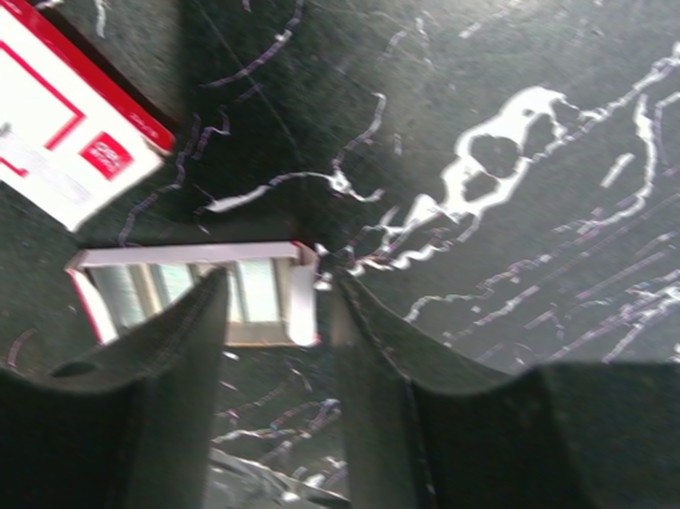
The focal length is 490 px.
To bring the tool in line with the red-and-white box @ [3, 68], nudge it left.
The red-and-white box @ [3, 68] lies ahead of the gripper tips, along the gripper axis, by 1.3 centimeters.
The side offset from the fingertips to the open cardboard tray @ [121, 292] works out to 5.1 centimeters to the left.
